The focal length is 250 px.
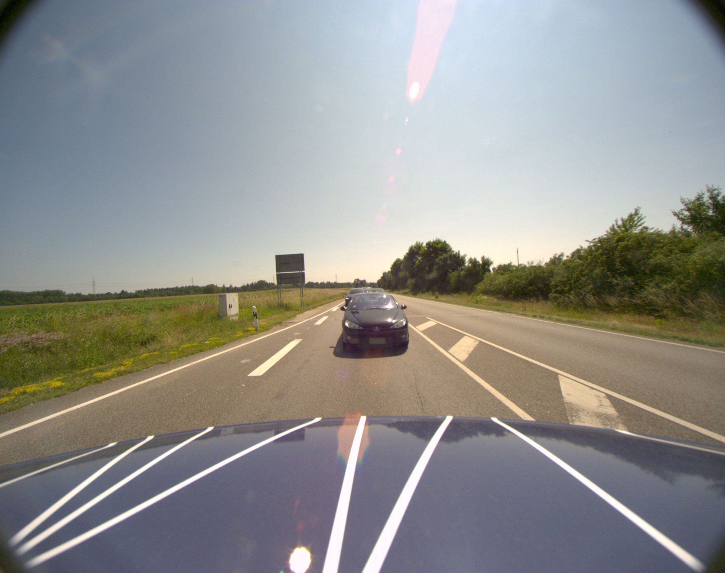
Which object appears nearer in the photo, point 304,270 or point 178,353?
point 178,353

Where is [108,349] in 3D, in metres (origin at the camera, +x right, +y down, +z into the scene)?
(-7.05, 1.64, 7.01)

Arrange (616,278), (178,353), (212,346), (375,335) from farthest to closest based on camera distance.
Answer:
(616,278), (212,346), (178,353), (375,335)

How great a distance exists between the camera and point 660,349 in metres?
6.11

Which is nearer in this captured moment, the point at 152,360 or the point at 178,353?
the point at 152,360

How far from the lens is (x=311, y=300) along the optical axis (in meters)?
29.6

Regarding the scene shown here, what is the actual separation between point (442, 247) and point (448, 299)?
70.7 ft

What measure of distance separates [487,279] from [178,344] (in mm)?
25291

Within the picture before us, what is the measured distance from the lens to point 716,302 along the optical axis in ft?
31.2

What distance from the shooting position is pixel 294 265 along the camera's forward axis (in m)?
20.3

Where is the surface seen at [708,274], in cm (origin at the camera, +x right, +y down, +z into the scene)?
(1310, -56, 969)

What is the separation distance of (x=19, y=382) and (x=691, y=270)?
20.3m

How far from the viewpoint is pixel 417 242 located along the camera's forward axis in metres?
55.4

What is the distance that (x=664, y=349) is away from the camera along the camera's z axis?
19.8 ft

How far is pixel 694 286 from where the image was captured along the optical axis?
9968mm

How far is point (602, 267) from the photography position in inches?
593

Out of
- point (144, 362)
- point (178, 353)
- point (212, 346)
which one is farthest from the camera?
point (212, 346)

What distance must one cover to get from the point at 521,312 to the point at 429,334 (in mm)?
8912

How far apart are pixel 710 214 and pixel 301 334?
2173cm

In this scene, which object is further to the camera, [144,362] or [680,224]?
[680,224]

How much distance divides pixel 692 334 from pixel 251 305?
20.3 metres

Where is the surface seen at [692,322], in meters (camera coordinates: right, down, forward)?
(11.92, 1.21, 9.22)

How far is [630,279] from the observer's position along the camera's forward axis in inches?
489
